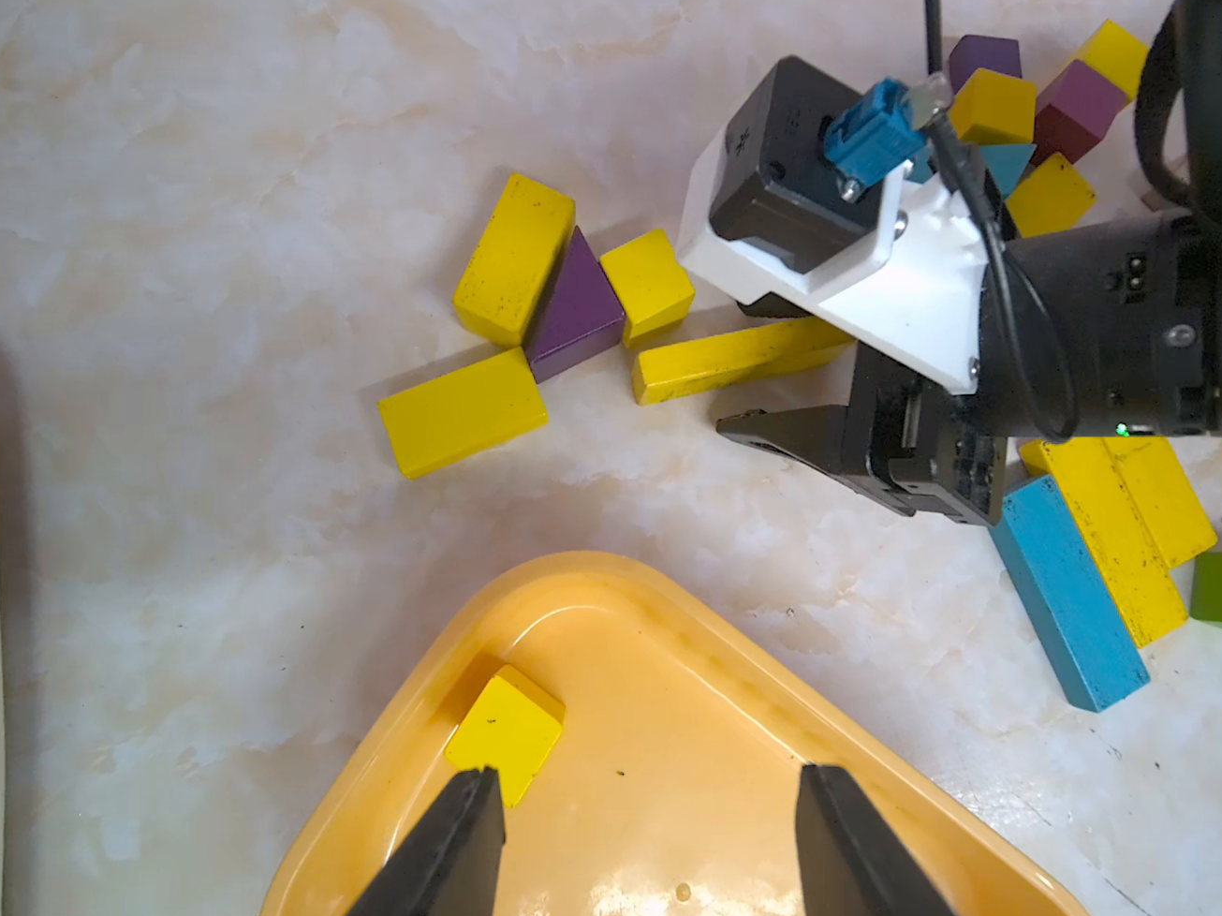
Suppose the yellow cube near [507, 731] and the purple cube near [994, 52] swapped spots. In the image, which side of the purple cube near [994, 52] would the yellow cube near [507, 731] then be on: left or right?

Right

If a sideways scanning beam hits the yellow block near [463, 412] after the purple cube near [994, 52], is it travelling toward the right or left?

Left

